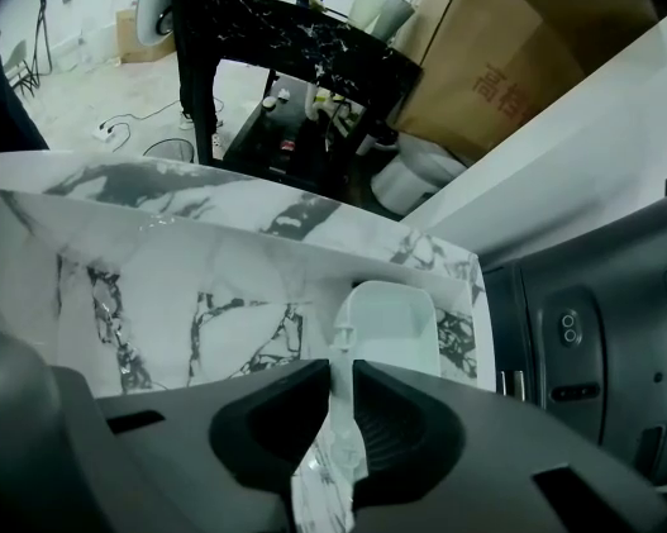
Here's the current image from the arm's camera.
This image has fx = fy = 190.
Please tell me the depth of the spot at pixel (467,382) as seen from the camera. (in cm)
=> Around 10.5 cm.
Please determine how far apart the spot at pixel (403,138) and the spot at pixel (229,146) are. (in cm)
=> Around 64.8 cm.
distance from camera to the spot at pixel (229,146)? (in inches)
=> Around 23.3 in.
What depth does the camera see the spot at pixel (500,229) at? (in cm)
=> Around 45.2 cm.
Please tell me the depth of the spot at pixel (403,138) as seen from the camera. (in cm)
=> Around 61.9 cm.
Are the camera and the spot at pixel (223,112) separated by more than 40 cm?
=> Yep.
